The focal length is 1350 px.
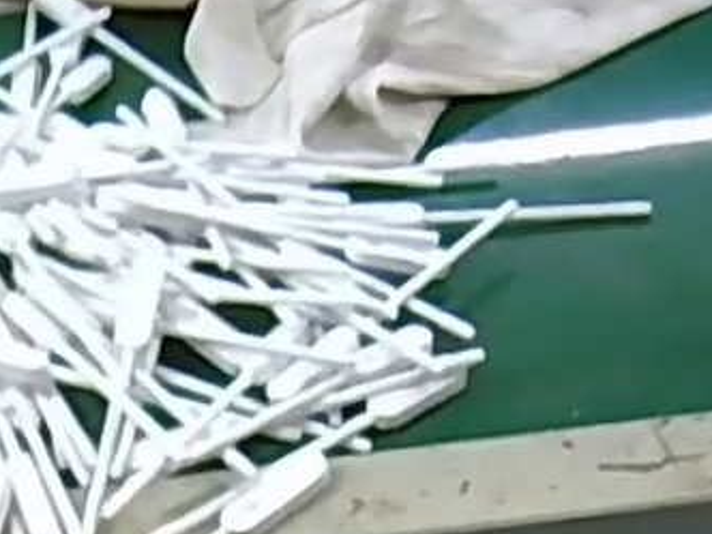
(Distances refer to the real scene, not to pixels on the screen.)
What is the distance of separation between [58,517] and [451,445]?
0.15 meters

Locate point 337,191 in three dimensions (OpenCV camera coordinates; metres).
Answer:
(-0.008, -0.033, 0.594)

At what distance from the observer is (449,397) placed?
1.723ft

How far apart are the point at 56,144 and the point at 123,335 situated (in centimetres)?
13.5

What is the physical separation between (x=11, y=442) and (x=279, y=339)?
11.1cm

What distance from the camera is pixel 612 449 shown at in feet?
1.64

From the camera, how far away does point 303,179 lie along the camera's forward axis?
1.977 feet

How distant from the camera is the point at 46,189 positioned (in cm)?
57.4

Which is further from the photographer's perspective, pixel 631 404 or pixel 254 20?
pixel 254 20

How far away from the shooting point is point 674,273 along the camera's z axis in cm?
57.6

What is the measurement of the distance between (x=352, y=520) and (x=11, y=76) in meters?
0.32

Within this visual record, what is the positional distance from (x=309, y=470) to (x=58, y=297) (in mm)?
140

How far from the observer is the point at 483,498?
1.605 feet

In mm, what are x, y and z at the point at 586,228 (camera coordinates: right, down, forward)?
(100, -17, 597)

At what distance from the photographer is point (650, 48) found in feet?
2.31

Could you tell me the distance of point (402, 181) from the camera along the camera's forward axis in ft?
2.01

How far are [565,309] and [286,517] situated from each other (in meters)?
0.16

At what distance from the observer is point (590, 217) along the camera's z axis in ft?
1.98

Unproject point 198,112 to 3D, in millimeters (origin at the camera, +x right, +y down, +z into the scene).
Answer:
(-78, -76, 667)
